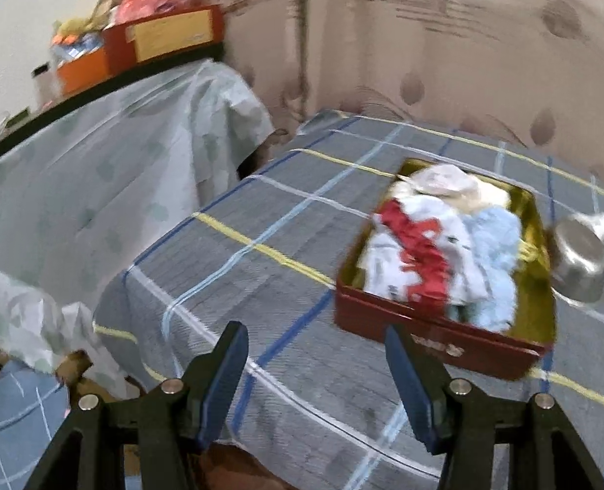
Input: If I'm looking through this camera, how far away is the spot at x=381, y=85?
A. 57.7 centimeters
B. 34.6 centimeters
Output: A.
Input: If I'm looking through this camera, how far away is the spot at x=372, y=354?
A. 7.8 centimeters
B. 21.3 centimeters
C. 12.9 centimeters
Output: B.
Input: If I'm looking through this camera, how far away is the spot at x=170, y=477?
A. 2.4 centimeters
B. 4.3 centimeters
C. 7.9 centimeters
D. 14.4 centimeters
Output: B.
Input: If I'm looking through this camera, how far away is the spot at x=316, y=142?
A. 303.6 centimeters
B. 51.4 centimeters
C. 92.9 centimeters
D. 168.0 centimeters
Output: B.
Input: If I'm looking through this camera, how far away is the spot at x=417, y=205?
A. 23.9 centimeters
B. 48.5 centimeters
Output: A.
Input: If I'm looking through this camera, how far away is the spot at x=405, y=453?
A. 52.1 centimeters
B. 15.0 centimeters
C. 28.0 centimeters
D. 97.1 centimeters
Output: B.
